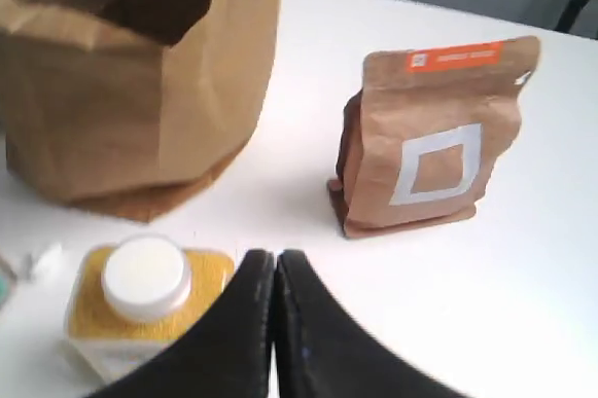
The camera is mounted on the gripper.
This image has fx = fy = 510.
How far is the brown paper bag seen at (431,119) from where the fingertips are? approx. 275mm
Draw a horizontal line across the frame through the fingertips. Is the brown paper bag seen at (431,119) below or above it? above
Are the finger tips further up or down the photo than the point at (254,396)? up
